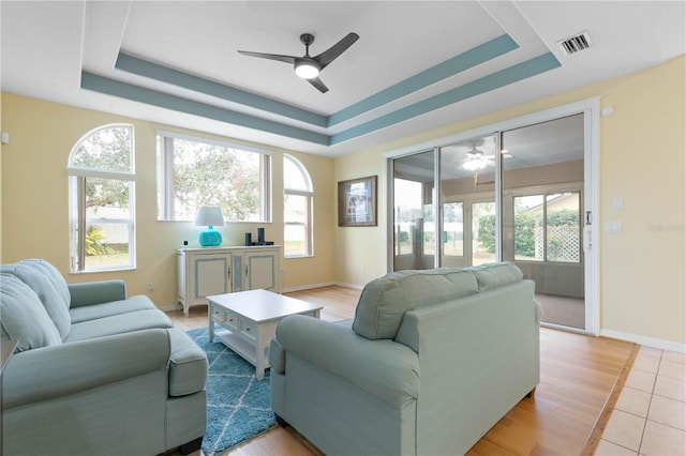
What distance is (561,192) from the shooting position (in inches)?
133

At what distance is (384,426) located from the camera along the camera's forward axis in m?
1.13

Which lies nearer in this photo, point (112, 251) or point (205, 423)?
point (205, 423)

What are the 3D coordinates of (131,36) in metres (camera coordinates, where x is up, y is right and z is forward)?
(1.69, -1.87, 2.81)

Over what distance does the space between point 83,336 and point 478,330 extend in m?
2.14

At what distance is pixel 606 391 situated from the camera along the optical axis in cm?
209

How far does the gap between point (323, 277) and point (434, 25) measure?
14.5 feet

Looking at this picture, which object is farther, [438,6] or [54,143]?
[54,143]

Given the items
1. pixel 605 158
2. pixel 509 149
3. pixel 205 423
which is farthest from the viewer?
pixel 509 149

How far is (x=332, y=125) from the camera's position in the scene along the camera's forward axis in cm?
487

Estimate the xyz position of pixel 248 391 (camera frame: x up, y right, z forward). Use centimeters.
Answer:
(-107, -62, 207)

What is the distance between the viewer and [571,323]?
3.33 m

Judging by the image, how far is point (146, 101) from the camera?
352cm

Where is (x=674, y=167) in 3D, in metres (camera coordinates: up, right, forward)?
(0.52, 2.85, 2.73)

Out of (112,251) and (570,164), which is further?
(112,251)

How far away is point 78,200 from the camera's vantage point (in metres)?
3.71

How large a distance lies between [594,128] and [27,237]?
5.93 metres

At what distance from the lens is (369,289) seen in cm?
129

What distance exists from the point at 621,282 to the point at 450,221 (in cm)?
190

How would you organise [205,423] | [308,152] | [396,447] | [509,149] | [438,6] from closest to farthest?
1. [396,447]
2. [205,423]
3. [438,6]
4. [509,149]
5. [308,152]

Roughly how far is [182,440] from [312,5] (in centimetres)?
295

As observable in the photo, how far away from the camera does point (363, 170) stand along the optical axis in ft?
18.5

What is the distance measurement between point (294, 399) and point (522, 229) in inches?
128
